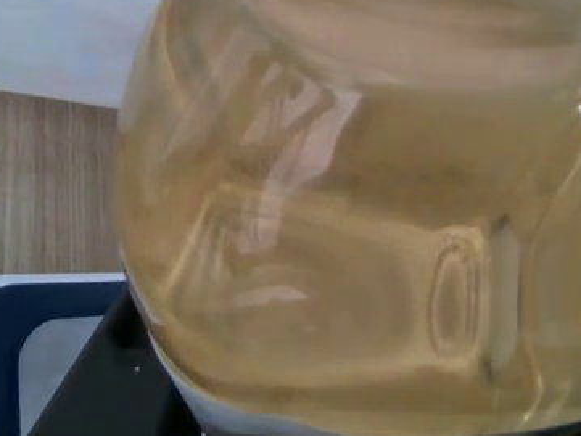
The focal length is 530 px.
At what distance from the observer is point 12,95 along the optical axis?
0.217 metres

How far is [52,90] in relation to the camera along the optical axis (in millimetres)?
233

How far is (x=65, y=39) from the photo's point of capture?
0.729 ft

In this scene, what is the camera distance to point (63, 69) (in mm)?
229

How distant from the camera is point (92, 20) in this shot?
0.222m

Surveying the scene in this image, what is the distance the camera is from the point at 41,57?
221 millimetres
